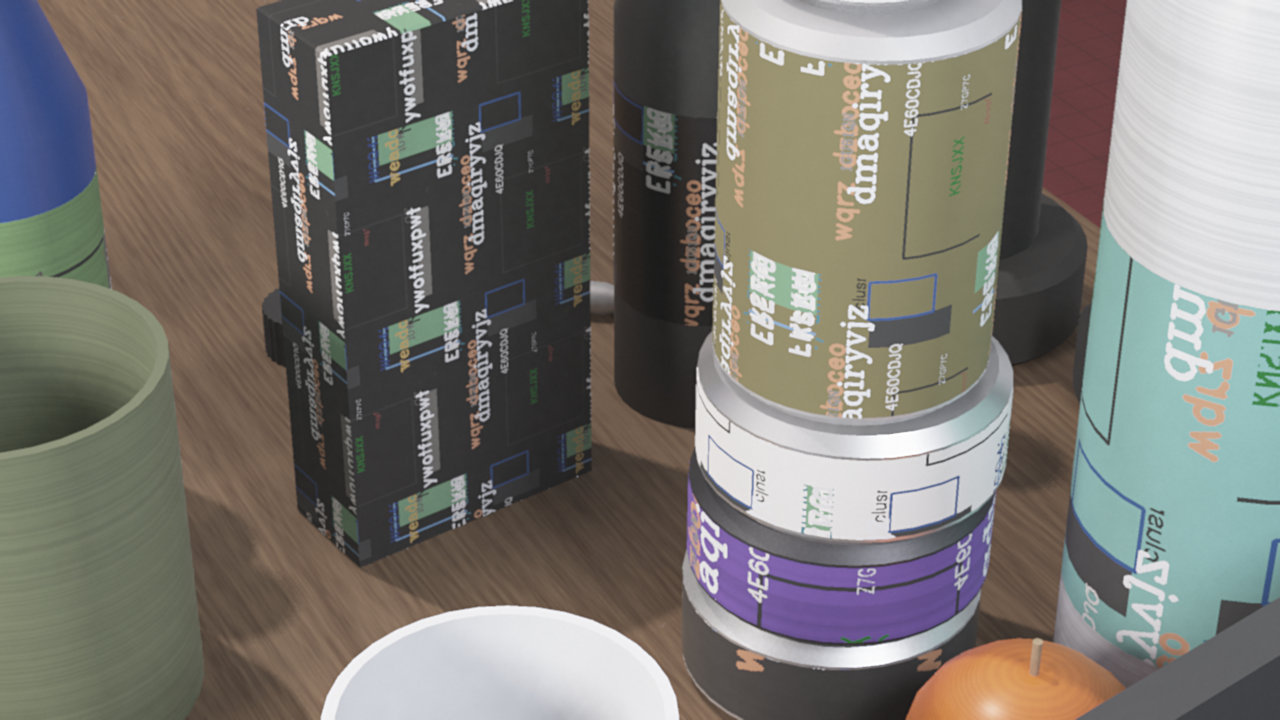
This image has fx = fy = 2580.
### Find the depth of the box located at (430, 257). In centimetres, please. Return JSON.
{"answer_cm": 74.8}

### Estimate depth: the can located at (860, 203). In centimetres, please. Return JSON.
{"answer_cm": 62.7}

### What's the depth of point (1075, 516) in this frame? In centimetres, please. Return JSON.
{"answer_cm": 70.0}

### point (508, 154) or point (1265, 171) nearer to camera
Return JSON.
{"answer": "point (1265, 171)"}

